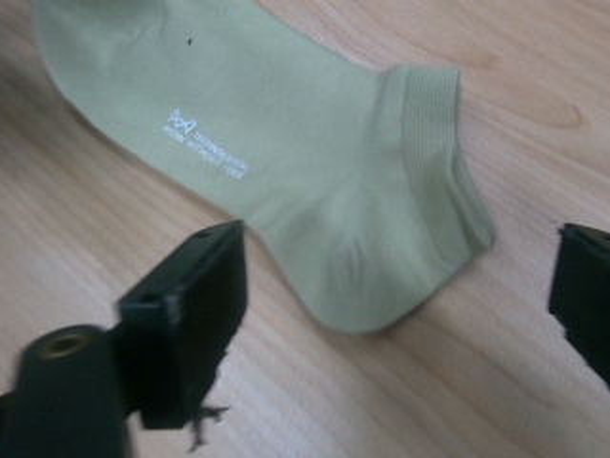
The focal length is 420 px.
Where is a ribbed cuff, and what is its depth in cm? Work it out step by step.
Pixel: (452, 205)
Edge pixels: (406, 171), (462, 159)
Size in pixels = sqrt((462 - 406)^2 + (171 - 159)^2) = 57 px
True size ≈ 2.2 cm
Distance from the camera = focal length * true size / size in pixels = 420 * 2.2 / 57 = 16.2 cm
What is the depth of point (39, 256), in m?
0.160
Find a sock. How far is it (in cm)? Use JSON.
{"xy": [309, 140], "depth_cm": 16.5}
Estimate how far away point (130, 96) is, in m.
0.173
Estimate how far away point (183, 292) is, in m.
0.067
